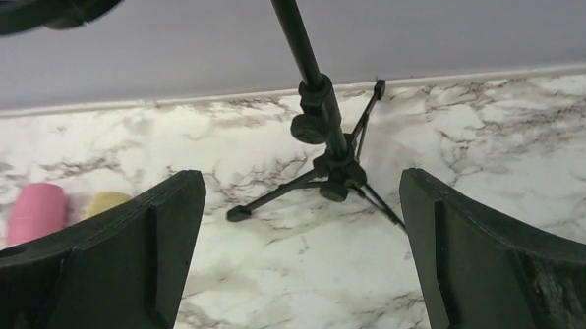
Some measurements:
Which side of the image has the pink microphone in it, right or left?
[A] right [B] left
B
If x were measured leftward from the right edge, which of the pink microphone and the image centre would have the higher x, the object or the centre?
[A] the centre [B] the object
B
